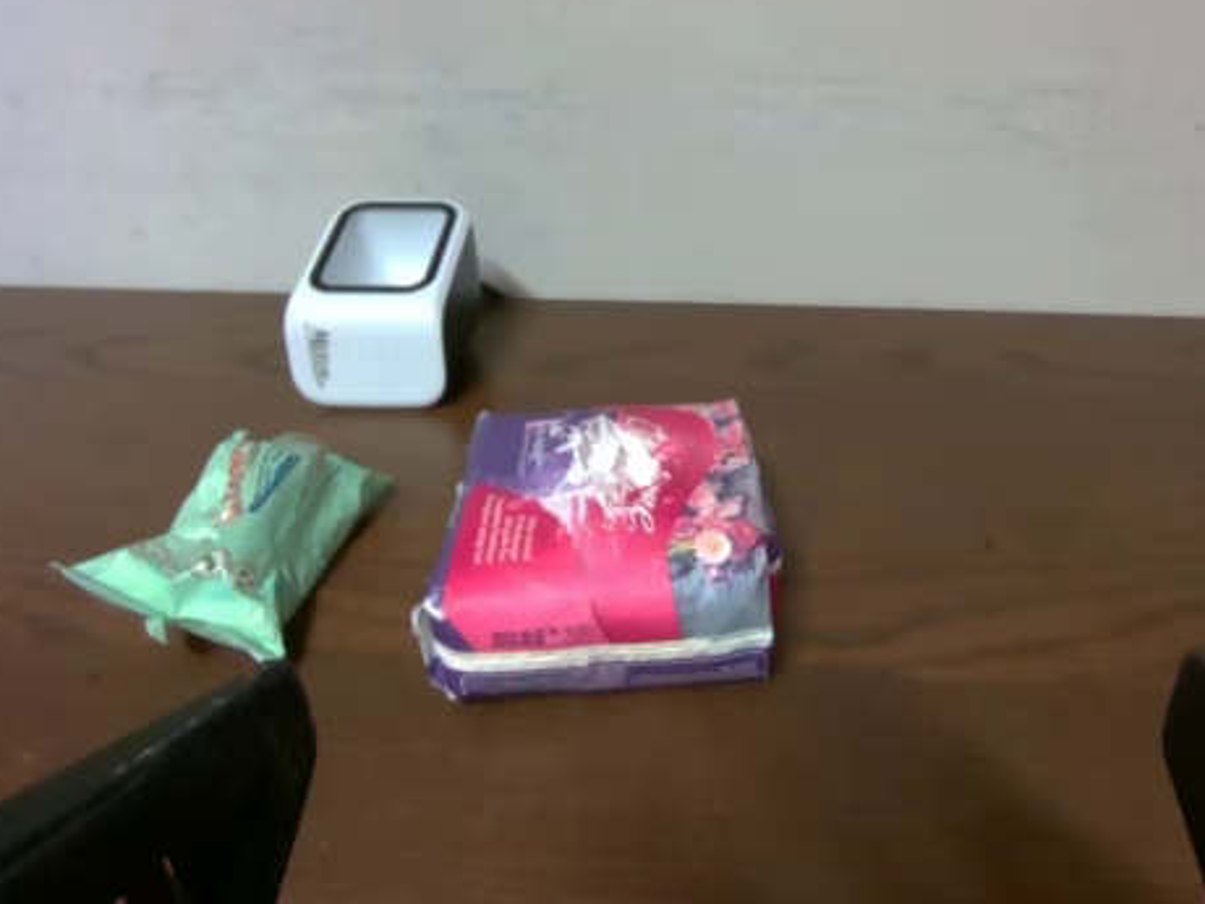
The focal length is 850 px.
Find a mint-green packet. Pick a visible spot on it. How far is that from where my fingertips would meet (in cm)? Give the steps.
Where the fingertips would meet: at (725, 741), depth ≈ 9.5 cm
Mint-green packet: at (215, 578), depth ≈ 30.9 cm
Forward = object depth - fingertip depth = 30.9 - 9.5 = 21.4 cm
Right of the fingertips ≈ -18.8 cm
Down from the fingertips ≈ 2.0 cm
Straight-line distance = √(forward² + right² + down²) = √(21.4² + (-18.8)² + 2.0²) = 28.6 cm
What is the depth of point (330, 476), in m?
0.371
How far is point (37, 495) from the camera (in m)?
0.407
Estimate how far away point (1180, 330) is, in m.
0.588
